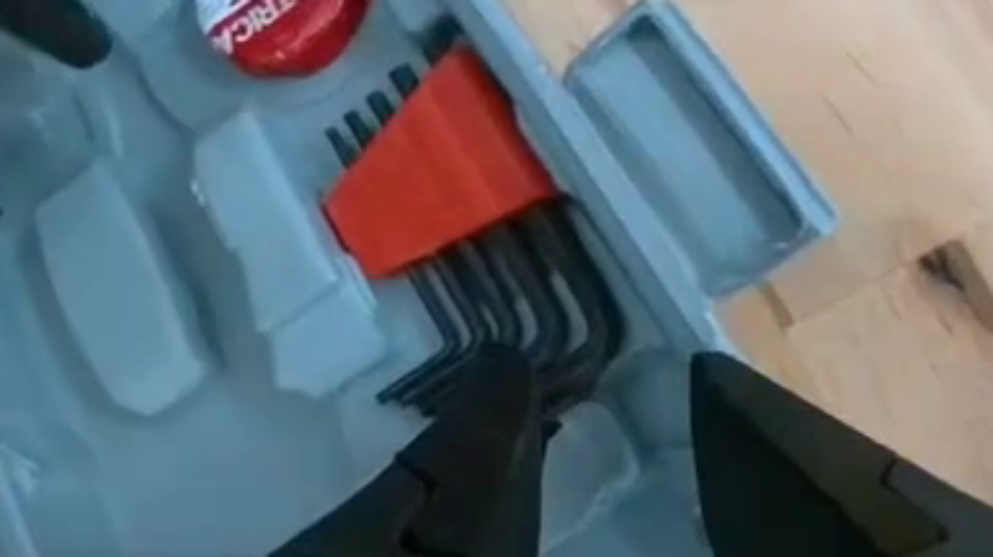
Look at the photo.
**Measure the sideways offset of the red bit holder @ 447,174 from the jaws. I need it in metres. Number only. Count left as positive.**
+0.027

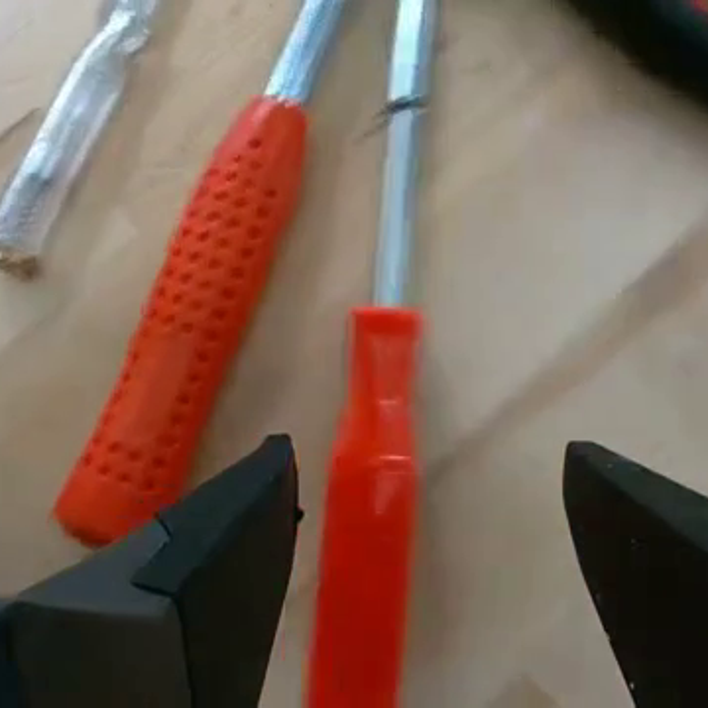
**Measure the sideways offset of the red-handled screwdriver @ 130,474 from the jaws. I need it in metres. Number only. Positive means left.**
+0.061

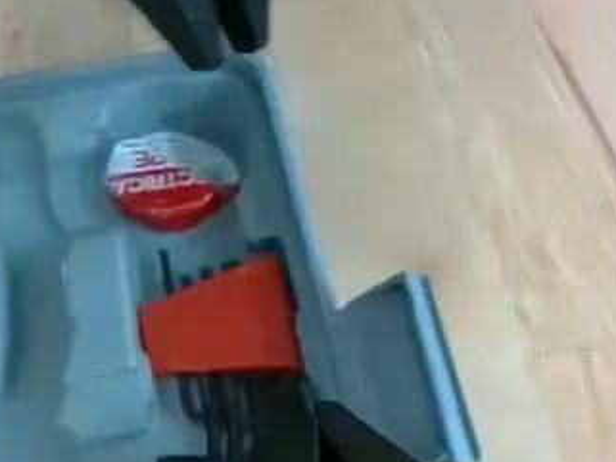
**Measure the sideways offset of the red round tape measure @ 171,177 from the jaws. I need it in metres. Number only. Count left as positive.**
+0.033

